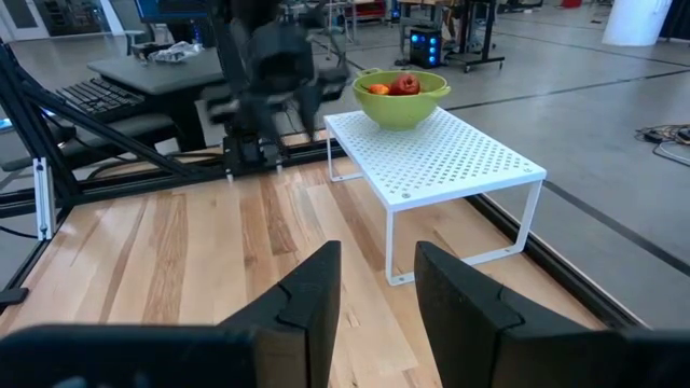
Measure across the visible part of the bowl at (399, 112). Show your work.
Physical size ≈ 12.2 cm
Opposite edges: (357, 98), (437, 102)
Size in the image = √((437 − 357)² + (102 − 98)²) = 80 px
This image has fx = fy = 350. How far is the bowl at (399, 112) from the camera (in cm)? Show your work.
Depth = focal length × physical size / size in the image = 350 × 12.2 / 80 = 53.4 cm
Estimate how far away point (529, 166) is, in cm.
46.1
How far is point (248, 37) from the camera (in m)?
0.423
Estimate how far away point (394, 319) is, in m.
0.429
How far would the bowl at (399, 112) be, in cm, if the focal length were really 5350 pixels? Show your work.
Depth = focal length × physical size / size in the image = 5350 × 12.2 / 80 = 815.9 cm
